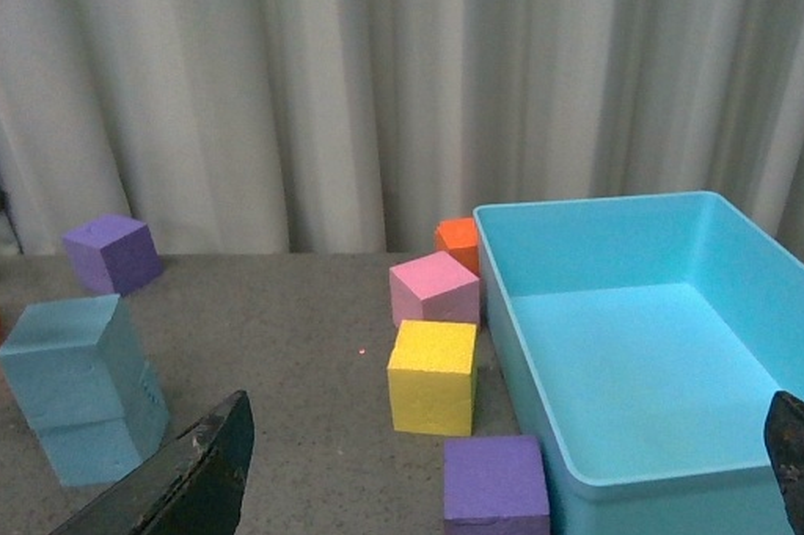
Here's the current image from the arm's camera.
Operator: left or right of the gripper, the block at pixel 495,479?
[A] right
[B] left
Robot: A
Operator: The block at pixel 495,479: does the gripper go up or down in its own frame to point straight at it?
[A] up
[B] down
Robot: B
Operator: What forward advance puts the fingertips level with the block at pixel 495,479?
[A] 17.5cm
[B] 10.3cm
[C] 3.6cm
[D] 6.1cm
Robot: A
